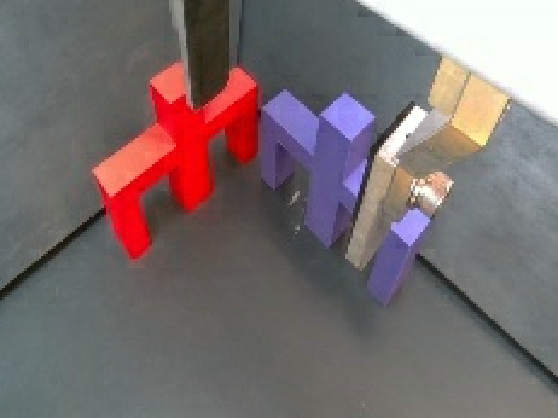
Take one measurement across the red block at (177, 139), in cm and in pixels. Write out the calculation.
Actual size ≈ 15.7 cm
Edge pixels: (104, 203), (248, 78)
Size in the image = √((248 - 104)² + (203 - 78)²) = 191 px
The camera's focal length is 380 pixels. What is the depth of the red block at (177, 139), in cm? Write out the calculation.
Distance from the camera = focal length · actual size / size in the image = 380 · 15.7 / 191 = 31.2 cm
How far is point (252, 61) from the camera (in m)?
0.443
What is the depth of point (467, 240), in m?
0.325
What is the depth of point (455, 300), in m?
0.330
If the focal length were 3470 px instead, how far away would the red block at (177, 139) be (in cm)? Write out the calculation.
Distance from the camera = focal length · actual size / size in the image = 3470 · 15.7 / 191 = 285.2 cm
